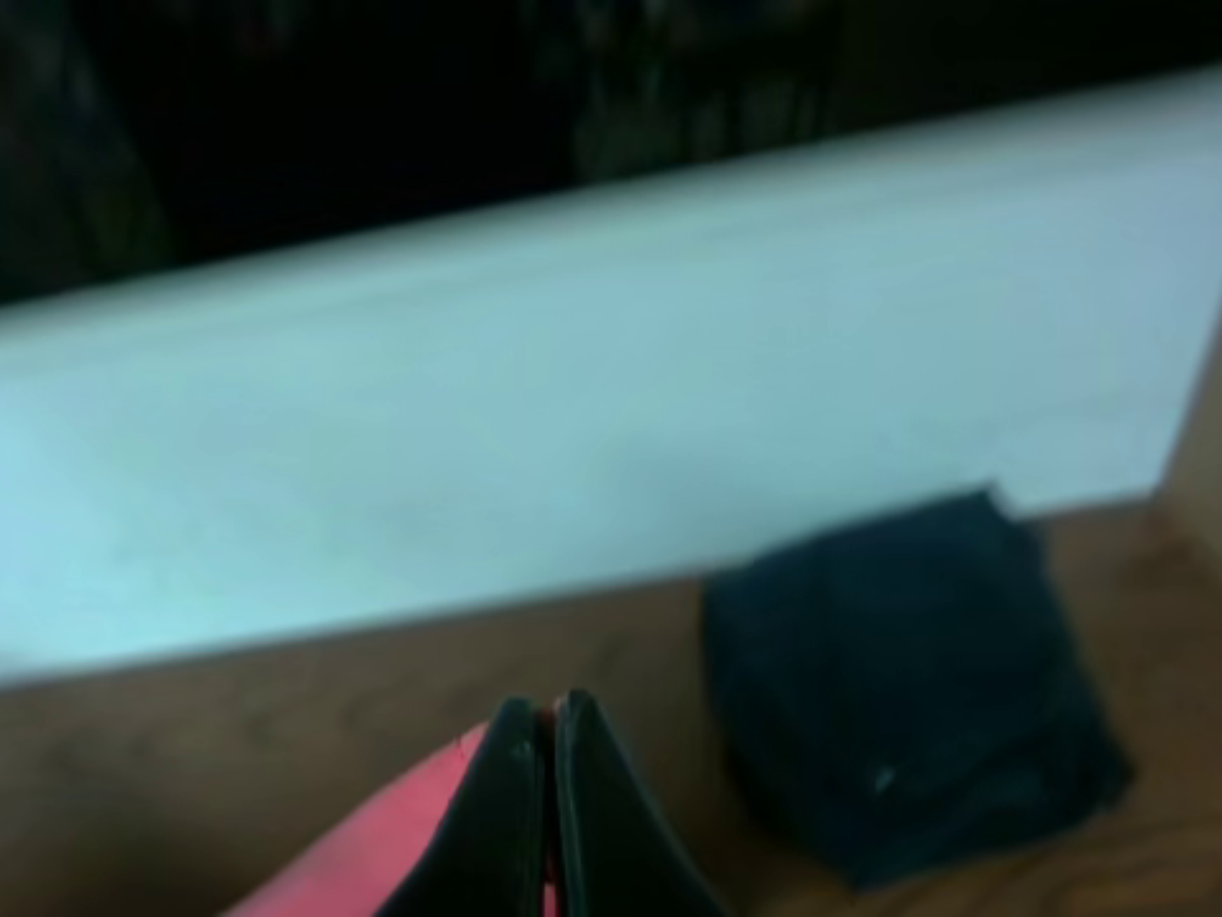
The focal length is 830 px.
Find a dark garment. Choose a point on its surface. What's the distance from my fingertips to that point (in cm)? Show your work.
Where the fingertips would meet: at (540, 758), depth: about 9.5 cm
Dark garment: at (925, 752), depth: about 54.8 cm
Ahead = object depth - fingertip depth = 54.8 - 9.5 = 45.3 cm
Right of the fingertips: about 25.6 cm
Down from the fingertips: about 16.4 cm
Straight-line distance = sqrt(ahead^2 + right^2 + down^2) = sqrt(45.3^2 + 25.6^2 + 16.4^2) = 54.6 cm
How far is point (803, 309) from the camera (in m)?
0.64
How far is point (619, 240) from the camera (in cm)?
60.5
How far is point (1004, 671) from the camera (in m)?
0.58
